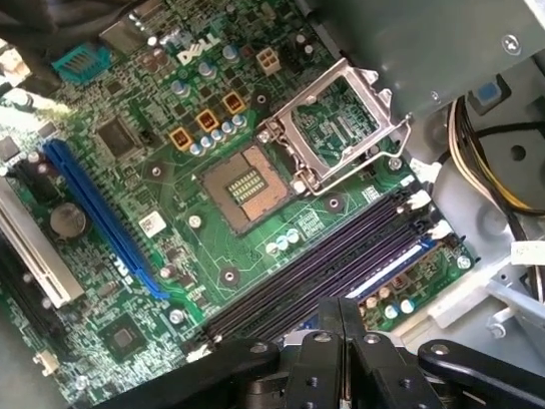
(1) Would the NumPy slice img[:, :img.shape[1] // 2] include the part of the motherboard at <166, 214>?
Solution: Yes
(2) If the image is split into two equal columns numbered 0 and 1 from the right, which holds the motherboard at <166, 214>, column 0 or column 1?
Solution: Column 1
